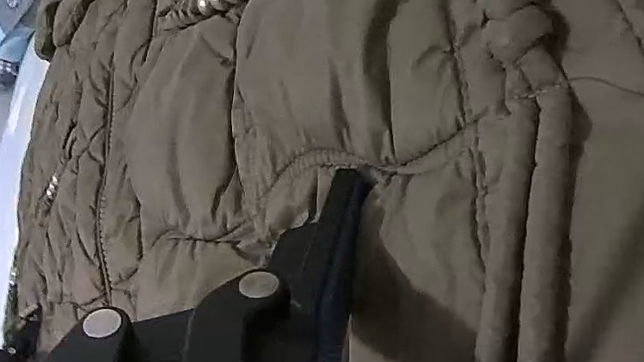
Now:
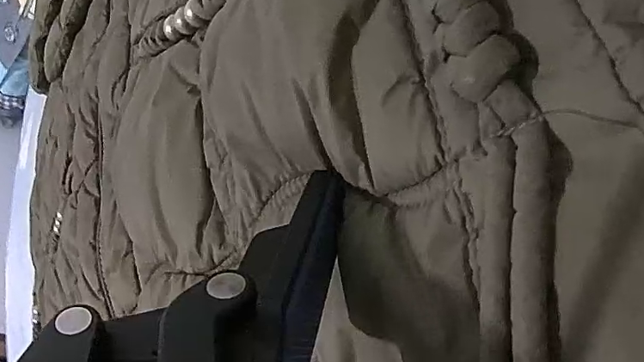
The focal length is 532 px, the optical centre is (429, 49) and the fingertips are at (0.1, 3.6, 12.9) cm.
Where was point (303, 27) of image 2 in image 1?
[346, 6]
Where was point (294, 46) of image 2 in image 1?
[335, 22]
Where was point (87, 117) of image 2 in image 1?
[98, 84]
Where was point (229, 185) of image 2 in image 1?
[250, 155]
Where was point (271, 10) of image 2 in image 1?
out of view
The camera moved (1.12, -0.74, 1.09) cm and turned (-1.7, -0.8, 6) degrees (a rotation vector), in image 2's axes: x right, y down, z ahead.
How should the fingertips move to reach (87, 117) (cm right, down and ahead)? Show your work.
Match in image 1: (98, 84)
Lens distortion: too large to triangulate
Depth: about 27.9 cm
Right of the camera: about -21.3 cm
Down from the camera: about 4.2 cm
Offset = (right, down, depth) - fingertips = (-21.3, 4.2, 27.9) - (0.1, 3.6, 12.9) = (-21.4, 0.6, 15.0) cm
Between the fingers? no
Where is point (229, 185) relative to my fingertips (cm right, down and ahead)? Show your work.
Match in image 1: (250, 155)
Lens distortion: too large to triangulate
Depth: about 14.3 cm
Right of the camera: about -5.8 cm
Down from the camera: about 3.9 cm
Offset = (right, down, depth) - fingertips = (-5.8, 3.9, 14.3) - (0.1, 3.6, 12.9) = (-5.9, 0.3, 1.4) cm
Between the fingers? no
